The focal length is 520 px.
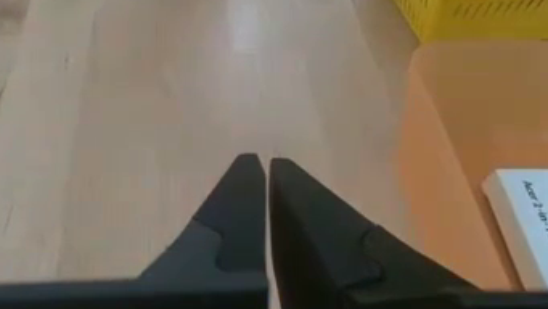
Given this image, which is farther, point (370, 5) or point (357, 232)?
point (370, 5)

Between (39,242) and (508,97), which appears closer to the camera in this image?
(39,242)

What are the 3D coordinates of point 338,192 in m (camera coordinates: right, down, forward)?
(0.033, 0.019, 0.280)

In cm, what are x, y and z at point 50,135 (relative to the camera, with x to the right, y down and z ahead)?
(-12.4, -1.0, 28.3)

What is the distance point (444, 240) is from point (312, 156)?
86mm

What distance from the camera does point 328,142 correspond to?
30.1cm

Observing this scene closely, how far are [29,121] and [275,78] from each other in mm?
148

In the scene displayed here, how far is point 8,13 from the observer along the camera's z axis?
343 mm

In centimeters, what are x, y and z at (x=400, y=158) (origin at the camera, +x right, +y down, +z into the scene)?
(6.7, 0.2, 28.6)

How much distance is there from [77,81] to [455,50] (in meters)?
0.214

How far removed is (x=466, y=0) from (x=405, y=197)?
127 millimetres

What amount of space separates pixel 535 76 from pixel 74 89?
0.844 ft

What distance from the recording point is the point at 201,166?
28.1 cm

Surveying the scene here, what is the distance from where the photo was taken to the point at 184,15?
359mm

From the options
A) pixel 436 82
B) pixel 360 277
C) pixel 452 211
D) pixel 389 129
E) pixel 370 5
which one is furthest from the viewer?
pixel 370 5

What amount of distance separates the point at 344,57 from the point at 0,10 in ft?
0.787

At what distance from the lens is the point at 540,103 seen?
29.4cm

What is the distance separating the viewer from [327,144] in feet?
0.983

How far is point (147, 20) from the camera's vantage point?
351mm

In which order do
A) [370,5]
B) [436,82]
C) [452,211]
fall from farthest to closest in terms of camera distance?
[370,5], [436,82], [452,211]

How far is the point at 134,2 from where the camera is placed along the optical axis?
363mm

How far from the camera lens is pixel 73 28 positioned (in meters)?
0.339
